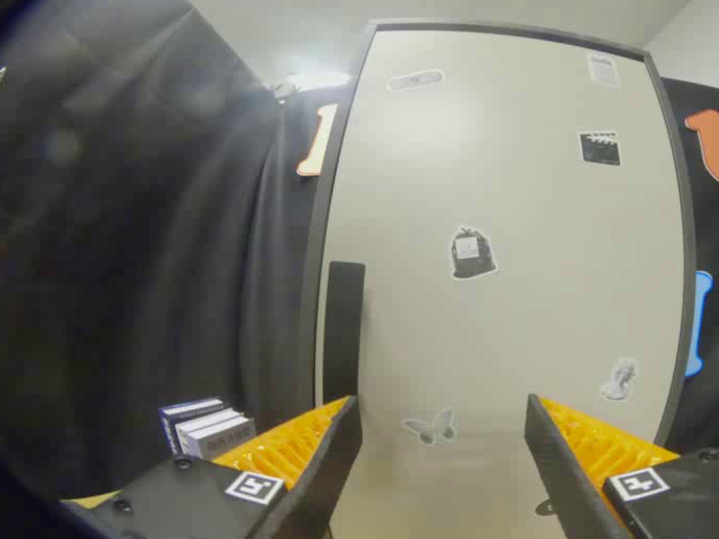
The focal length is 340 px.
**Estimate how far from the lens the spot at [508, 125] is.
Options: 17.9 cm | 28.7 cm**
28.7 cm

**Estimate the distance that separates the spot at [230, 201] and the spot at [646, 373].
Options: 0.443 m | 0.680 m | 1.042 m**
1.042 m

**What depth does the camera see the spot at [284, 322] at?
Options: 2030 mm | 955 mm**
955 mm

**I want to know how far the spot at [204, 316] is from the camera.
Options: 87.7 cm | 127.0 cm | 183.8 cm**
87.7 cm

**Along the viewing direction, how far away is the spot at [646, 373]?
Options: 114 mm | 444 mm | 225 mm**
225 mm

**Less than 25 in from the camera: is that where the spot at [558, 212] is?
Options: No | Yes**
Yes

